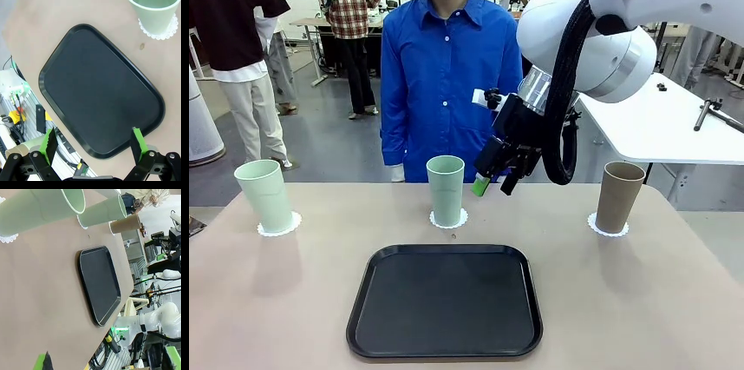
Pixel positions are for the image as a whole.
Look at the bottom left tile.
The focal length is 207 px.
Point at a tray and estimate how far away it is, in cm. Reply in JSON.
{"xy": [99, 282], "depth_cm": 82.6}
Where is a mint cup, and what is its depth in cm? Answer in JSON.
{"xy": [38, 202], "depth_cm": 27.6}
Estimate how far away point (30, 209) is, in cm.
28.7
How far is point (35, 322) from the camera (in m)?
0.39
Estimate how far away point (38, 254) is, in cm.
45.3
